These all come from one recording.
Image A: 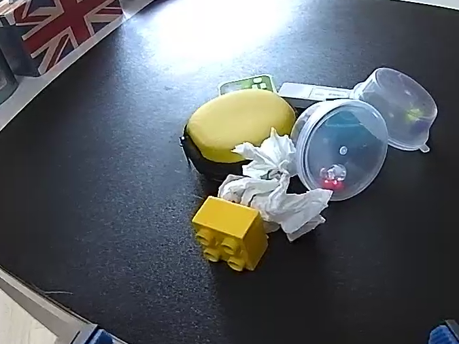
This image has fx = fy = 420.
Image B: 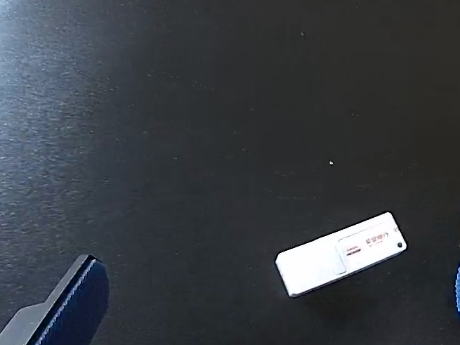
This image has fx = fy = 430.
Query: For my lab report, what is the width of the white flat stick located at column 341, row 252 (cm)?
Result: 2 cm
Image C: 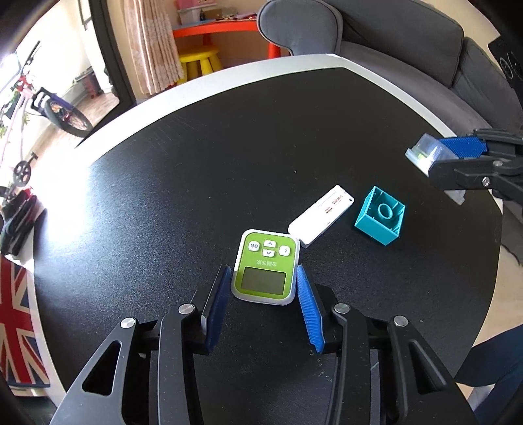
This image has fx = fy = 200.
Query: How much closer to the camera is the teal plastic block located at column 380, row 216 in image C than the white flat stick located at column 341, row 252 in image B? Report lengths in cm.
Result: 5 cm
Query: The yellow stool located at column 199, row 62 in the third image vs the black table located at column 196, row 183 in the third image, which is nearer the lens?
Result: the black table
